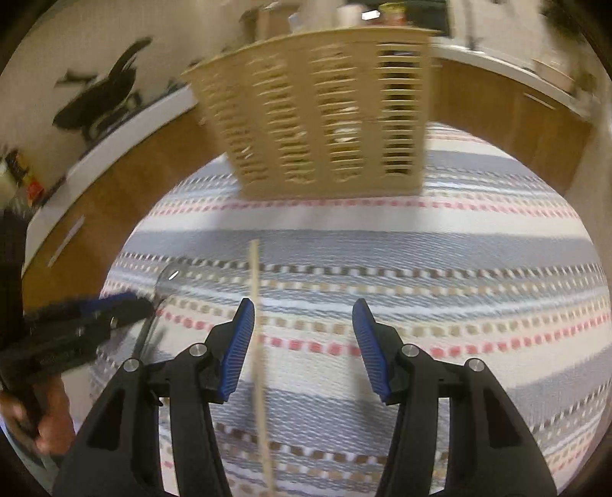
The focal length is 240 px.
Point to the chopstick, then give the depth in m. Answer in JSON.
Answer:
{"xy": [258, 344], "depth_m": 0.148}

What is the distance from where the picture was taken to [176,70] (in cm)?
75.3

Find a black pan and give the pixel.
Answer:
[103, 99]

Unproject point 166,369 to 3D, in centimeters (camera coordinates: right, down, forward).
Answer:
(-5.3, 4.4, 6.6)

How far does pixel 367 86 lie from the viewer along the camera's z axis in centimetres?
13.5

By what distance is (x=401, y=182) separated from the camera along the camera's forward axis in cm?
20.5

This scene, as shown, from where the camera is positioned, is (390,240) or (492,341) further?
(390,240)

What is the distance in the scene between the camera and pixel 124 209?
1.352ft

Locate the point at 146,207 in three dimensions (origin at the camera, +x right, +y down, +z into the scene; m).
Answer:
(-0.399, -0.102, 0.464)

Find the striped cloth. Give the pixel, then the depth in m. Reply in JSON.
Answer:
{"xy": [459, 244], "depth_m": 0.165}

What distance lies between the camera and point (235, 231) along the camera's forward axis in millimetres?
219

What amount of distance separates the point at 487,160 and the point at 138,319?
39.8 cm

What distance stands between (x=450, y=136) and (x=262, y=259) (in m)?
0.292

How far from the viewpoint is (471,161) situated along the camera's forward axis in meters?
0.221

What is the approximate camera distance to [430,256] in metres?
0.165

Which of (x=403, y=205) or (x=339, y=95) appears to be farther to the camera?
(x=403, y=205)

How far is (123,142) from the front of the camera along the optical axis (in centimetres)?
33.2

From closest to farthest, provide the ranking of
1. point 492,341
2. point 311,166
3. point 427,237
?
point 492,341 → point 427,237 → point 311,166

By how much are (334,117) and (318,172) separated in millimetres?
57

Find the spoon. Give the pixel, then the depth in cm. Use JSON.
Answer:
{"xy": [169, 278], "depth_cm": 19.9}

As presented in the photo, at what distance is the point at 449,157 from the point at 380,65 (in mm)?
163
